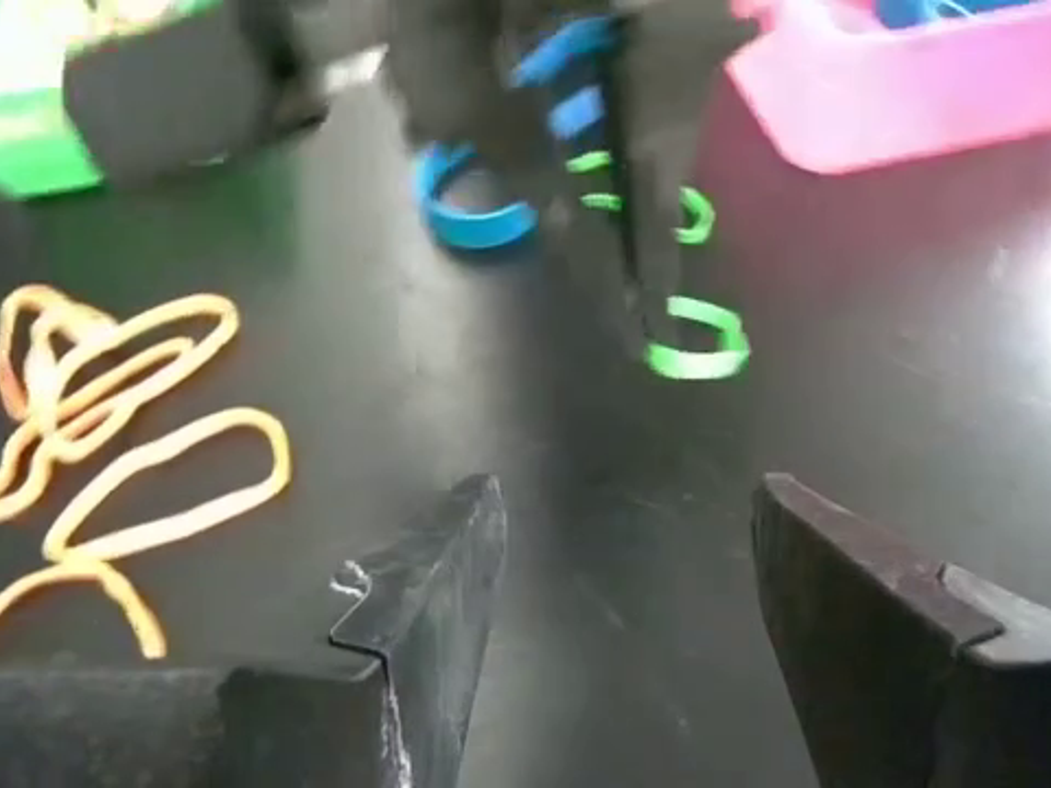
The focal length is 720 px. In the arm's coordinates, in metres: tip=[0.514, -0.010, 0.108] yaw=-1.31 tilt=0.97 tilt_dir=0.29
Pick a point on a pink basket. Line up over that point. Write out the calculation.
Pink basket: at (868, 95)
Where the gripper would land: (625, 676)
Offset right in the image ~ 0.095 m
Offset up in the image ~ 0.187 m
Image right, in the arm's axes = (cos(yaw), sin(yaw)) = (cos(-1.31), sin(-1.31)) = (0.258, -0.966)
Image up, in the arm's axes = (-sin(yaw), cos(yaw)) = (0.966, 0.258)
Move = offset right * image right + offset up * image up = 0.095 * (0.258, -0.966) + 0.187 * (0.966, 0.258) = (0.205, -0.044) m
New position = tip + move = (0.514, -0.010) + (0.205, -0.044) = (0.719, -0.054) m
Distance to move = sqrt(0.205**2 + (-0.044)**2) = 0.210 m
Lined up already (within 0.02 m)? 0.210 >= 0.02, so no
